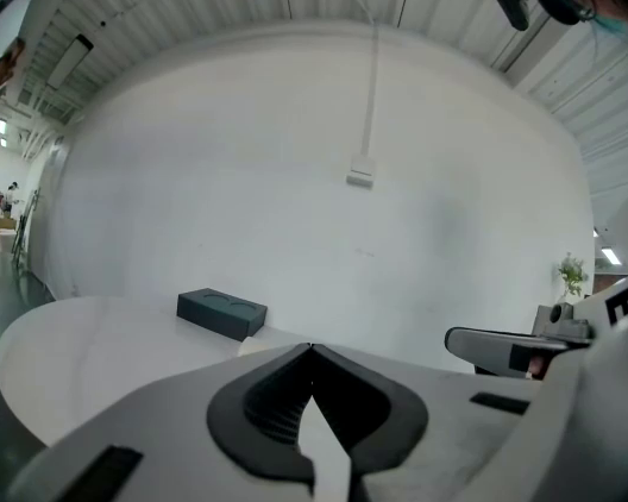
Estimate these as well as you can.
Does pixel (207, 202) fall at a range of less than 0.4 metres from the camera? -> no
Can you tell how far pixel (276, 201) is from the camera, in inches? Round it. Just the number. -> 23
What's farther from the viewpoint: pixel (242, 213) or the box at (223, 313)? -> pixel (242, 213)
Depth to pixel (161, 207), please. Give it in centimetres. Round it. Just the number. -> 62
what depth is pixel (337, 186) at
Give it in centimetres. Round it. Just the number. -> 58
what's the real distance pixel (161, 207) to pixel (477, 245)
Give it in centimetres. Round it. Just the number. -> 128
